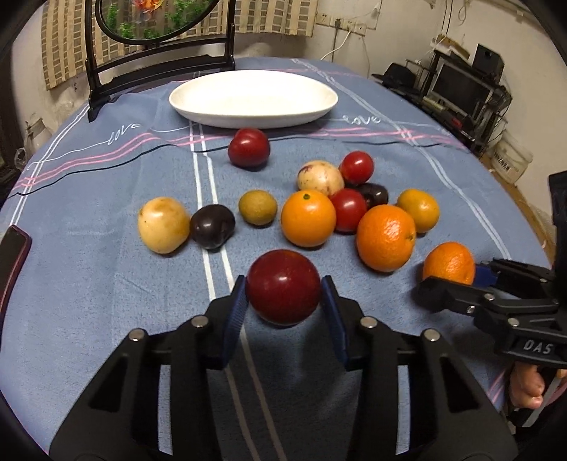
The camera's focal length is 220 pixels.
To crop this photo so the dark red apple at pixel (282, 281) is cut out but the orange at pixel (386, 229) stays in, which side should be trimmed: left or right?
left
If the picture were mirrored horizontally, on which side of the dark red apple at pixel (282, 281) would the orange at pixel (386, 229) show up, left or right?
left
